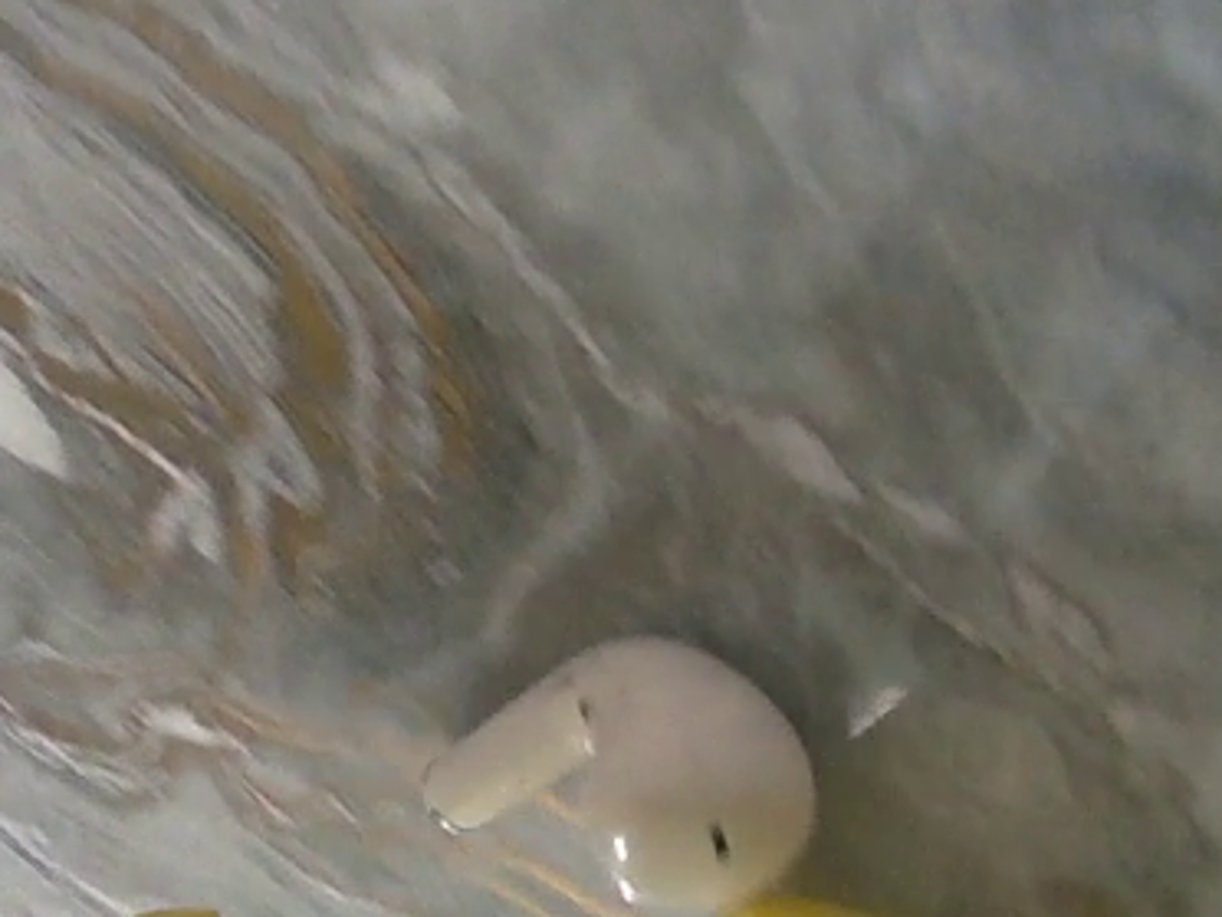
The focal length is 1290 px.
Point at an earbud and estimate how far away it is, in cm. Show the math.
Position in the image: (698, 797)
Endpoints: (601, 847), (681, 645)
Size in pixels = √((681 − 601)² + (847 − 645)²) = 217 px
True size ≈ 1.4 cm
Distance from the camera = focal length × true size ÷ size in pixels = 1290 × 1.4 ÷ 217 = 8.3 cm
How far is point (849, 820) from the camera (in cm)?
8.8
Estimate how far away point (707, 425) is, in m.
0.082
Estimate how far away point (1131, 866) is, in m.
0.079
